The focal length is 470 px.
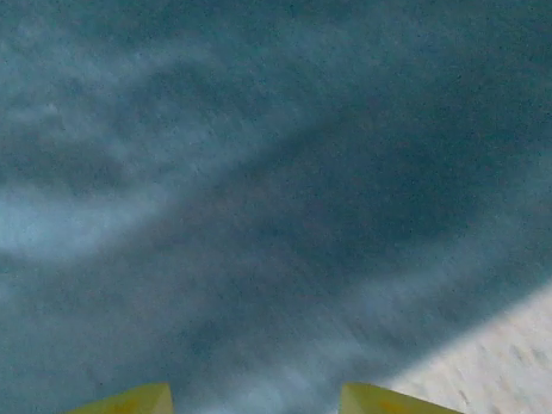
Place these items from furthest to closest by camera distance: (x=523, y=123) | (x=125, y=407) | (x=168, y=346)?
(x=168, y=346) → (x=523, y=123) → (x=125, y=407)

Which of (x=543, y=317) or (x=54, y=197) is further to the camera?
(x=54, y=197)

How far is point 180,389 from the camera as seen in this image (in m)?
0.147

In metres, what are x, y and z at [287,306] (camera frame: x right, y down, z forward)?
(0.003, 0.029, 0.138)

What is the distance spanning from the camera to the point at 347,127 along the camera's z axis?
0.422 feet

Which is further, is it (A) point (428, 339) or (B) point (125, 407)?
(A) point (428, 339)

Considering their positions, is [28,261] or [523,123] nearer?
[523,123]

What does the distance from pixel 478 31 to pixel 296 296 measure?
84 mm

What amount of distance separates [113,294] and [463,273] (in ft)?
0.346

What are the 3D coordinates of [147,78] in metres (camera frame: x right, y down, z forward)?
(-0.038, -0.038, 0.137)

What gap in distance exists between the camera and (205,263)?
0.141 m

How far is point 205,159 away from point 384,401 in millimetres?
84

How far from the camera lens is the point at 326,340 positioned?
0.137 m

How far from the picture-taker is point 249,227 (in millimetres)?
137

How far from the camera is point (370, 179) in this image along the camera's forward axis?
129mm

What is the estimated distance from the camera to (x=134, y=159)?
0.462 feet

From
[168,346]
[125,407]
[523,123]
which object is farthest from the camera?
[168,346]

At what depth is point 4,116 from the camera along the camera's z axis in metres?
0.147

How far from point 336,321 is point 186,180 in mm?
61

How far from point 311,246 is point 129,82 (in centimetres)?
7.2

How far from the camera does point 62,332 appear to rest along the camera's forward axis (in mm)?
153

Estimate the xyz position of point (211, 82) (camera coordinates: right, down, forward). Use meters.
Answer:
(-0.018, -0.035, 0.134)
